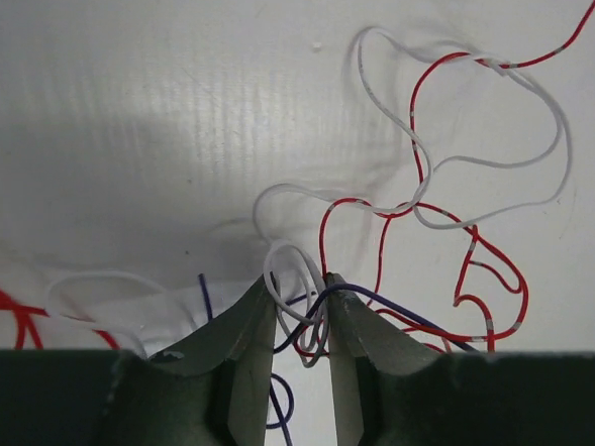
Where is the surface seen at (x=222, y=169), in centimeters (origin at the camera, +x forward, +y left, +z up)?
(13.1, 2.5, 1.8)

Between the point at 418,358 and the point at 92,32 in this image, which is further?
the point at 92,32

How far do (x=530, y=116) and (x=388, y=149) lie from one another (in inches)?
3.50

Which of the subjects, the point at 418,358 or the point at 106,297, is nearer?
the point at 418,358

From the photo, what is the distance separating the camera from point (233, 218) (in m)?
0.138

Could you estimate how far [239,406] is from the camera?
0.235ft

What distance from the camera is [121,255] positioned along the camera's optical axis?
12.5cm

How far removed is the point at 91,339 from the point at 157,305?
0.89 inches

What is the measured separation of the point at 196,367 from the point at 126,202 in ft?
0.242

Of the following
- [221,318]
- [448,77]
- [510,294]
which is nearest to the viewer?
[221,318]

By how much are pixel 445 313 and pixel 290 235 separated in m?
0.111

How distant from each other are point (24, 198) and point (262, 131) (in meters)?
0.071

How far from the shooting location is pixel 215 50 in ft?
0.393

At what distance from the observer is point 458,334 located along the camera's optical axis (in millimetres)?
221

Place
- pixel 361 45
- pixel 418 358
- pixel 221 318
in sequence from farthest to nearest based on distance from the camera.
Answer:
1. pixel 361 45
2. pixel 221 318
3. pixel 418 358

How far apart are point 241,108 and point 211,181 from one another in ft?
0.083

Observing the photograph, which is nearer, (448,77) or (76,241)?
(76,241)

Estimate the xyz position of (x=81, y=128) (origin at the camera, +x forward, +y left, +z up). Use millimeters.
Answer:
(110, 59, 26)

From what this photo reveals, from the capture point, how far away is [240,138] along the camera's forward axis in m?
0.131

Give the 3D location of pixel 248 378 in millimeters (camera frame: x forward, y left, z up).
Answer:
(81, 10, -32)

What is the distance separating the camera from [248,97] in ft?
0.421

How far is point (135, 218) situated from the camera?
4.85 inches

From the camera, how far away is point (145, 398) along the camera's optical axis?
0.039m
